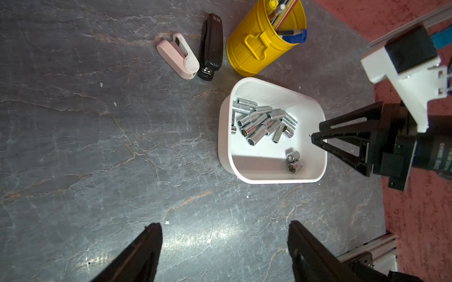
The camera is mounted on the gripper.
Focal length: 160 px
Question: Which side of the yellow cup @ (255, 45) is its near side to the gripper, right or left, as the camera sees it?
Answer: left

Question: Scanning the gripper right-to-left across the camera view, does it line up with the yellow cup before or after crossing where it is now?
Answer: before

